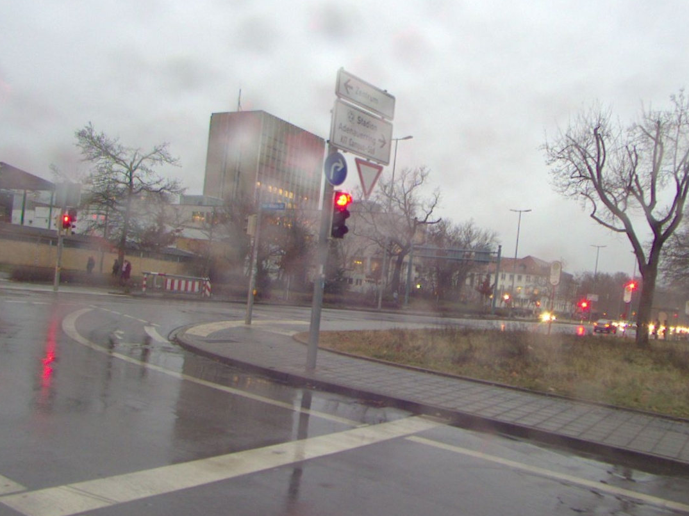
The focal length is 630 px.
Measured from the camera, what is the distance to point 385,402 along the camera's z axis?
9503 mm

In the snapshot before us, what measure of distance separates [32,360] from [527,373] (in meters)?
9.10

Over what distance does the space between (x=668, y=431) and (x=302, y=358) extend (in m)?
6.64

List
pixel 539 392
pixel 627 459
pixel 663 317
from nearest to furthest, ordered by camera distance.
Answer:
pixel 627 459, pixel 539 392, pixel 663 317

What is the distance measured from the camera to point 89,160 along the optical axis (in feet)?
176

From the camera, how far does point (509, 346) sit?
621 inches

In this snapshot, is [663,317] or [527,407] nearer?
[527,407]

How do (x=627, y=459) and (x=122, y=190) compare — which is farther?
(x=122, y=190)

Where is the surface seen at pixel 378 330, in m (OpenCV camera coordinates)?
(1.08, 2.21, 19.70)

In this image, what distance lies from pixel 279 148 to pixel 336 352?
182 inches

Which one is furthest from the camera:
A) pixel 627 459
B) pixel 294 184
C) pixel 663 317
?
pixel 663 317

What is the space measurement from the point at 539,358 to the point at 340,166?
19.7ft

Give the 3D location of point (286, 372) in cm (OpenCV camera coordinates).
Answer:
(-100, 191, 1087)

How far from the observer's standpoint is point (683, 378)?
1372cm

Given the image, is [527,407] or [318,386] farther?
[318,386]

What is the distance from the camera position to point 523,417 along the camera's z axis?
8.82 m

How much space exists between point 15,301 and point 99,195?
40.5 m

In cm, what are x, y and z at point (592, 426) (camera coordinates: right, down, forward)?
(355, 232, 873)

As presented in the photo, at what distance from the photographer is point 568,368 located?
1391 centimetres

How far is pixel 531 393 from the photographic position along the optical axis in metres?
11.1

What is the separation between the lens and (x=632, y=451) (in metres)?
7.53

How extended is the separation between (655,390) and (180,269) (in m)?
67.1

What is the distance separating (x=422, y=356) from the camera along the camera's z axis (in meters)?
14.1
